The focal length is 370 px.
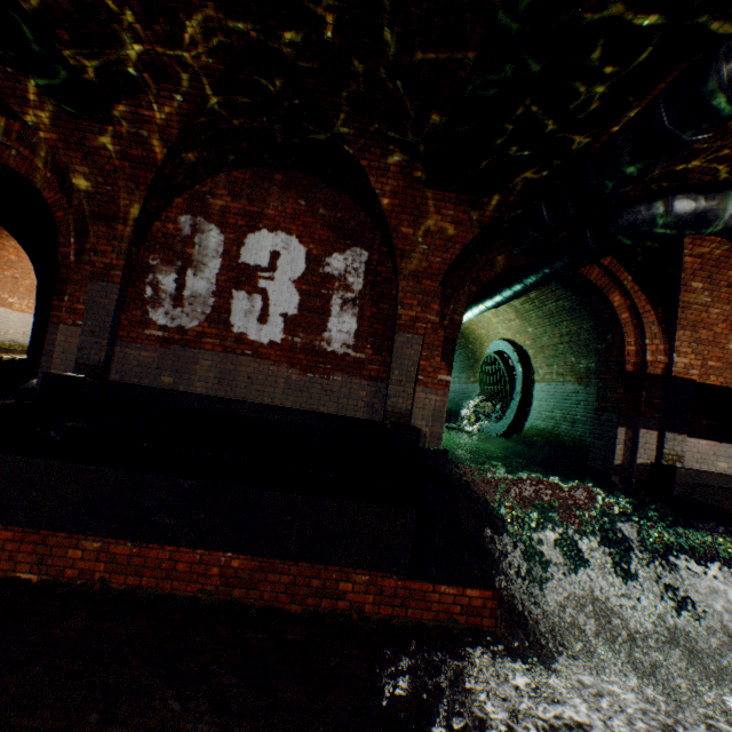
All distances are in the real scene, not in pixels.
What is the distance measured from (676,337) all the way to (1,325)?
2187cm

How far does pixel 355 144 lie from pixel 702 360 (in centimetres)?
730

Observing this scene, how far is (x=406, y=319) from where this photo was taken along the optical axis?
6.21m

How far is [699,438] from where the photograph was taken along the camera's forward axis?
22.1ft

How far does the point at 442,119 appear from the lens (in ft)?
14.0

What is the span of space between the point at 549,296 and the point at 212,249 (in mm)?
7891

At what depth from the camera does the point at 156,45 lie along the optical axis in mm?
4121

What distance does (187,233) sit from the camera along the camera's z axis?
6.22m

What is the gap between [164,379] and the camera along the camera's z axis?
20.0 ft

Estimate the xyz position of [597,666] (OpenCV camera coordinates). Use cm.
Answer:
(274, 355, 433)

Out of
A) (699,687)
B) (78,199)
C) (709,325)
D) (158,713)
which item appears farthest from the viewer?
(709,325)

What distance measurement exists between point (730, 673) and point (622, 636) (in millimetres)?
1217

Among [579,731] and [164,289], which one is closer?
[579,731]

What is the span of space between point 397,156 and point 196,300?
3.93 metres

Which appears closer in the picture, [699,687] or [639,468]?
[699,687]

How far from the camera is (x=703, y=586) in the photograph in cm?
418

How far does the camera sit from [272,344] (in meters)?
6.25

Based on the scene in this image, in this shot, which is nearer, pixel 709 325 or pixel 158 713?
pixel 158 713

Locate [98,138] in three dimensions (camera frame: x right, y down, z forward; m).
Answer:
(-3.85, -3.27, 5.28)

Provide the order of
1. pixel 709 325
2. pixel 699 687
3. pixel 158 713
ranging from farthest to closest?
1. pixel 709 325
2. pixel 699 687
3. pixel 158 713

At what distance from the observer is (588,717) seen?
4.30 meters

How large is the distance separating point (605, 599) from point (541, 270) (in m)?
4.99

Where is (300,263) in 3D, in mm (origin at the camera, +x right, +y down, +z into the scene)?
(-1140, -1774, 6344)
